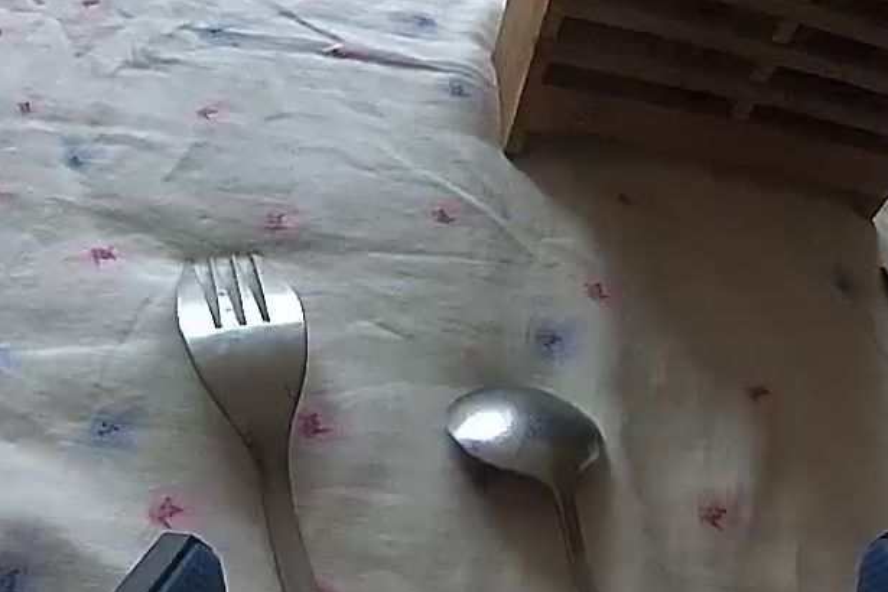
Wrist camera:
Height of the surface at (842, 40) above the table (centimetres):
6.1
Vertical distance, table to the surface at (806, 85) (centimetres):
4.3
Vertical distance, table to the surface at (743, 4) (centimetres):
6.5
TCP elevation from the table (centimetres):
5.0
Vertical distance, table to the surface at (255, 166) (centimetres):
0.0
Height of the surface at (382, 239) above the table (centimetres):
0.0
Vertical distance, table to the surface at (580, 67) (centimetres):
3.3
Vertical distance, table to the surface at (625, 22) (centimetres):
5.0
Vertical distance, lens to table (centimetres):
16.6
